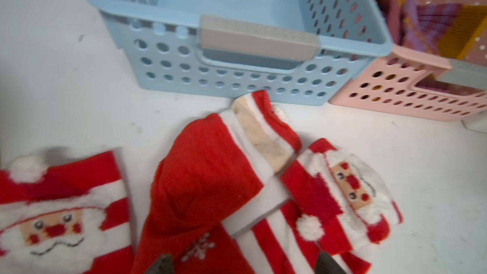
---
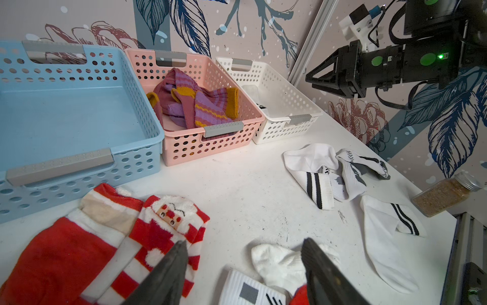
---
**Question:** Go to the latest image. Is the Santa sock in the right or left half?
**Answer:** Left.

